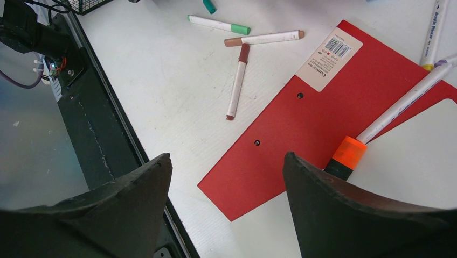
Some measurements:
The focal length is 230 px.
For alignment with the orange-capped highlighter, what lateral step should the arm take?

0.140 m to the right

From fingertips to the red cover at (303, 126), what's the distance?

0.187 m

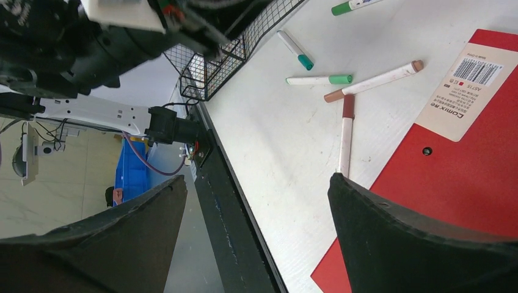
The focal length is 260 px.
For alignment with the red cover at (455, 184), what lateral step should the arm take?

0.169 m to the right

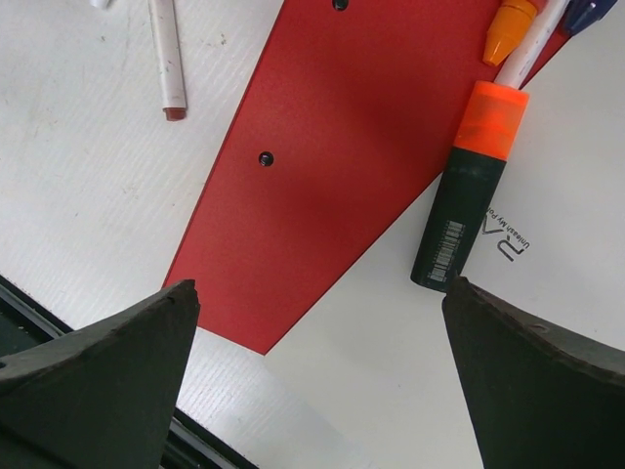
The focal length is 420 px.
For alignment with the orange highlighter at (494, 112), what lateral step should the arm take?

0.081 m to the right

